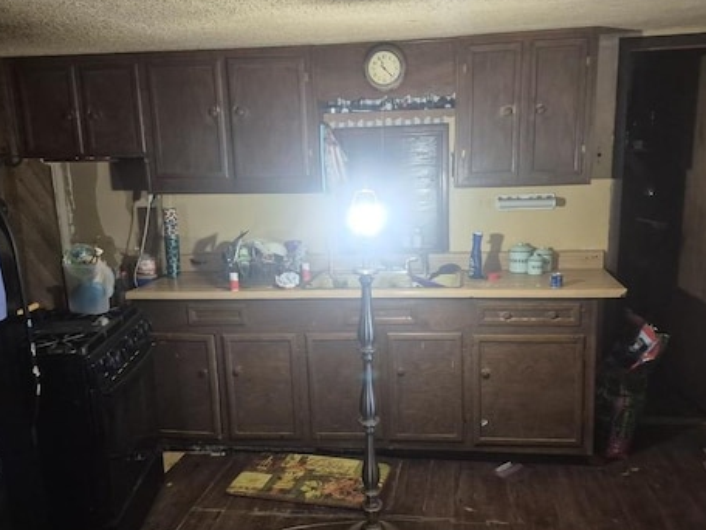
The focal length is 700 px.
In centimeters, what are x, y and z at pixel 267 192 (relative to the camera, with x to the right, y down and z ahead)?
(-45, -38, 371)

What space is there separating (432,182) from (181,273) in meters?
1.48

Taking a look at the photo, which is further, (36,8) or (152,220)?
(152,220)

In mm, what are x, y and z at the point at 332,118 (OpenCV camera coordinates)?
(-106, -746, 3615)

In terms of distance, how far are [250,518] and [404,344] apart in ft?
3.49

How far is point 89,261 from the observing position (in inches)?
121

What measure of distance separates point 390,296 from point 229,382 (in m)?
0.94

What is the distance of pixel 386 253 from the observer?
3.76 m

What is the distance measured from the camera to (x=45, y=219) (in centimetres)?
365

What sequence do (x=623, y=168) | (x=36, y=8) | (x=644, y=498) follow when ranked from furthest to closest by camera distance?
(x=623, y=168), (x=644, y=498), (x=36, y=8)

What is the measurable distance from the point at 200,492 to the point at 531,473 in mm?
1585

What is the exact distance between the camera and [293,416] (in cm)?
350

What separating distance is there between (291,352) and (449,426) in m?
0.86

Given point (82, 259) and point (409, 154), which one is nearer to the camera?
point (82, 259)

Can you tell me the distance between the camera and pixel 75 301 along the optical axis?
3.02 m

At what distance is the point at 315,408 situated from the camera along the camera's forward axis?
3489 millimetres

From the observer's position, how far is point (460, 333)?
130 inches

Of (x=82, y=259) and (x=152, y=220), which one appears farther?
(x=152, y=220)

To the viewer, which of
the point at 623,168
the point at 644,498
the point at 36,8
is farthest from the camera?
the point at 623,168

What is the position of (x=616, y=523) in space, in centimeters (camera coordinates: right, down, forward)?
(110, 107, 285)

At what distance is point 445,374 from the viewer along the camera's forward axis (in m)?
3.36

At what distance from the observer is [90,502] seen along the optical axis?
2.58 metres

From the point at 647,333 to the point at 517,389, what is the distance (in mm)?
686
